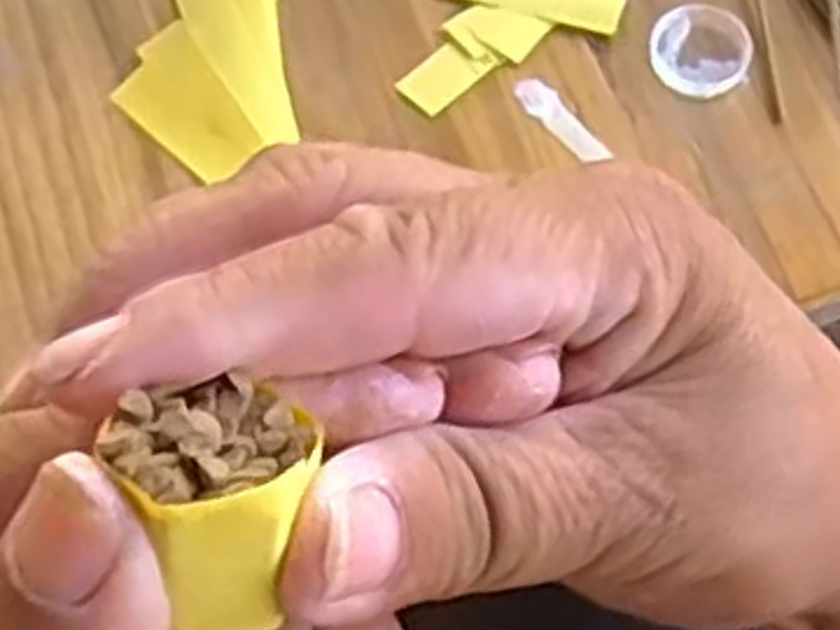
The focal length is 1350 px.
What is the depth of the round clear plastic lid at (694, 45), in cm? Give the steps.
Edges: (648, 51), (754, 51)
Actual span ≈ 4.0 cm
Span in pixels = 754 − 648 = 106 px
Distance = focal length × actual span / span in pixels = 1350 × 4.0 / 106 = 50.9 cm
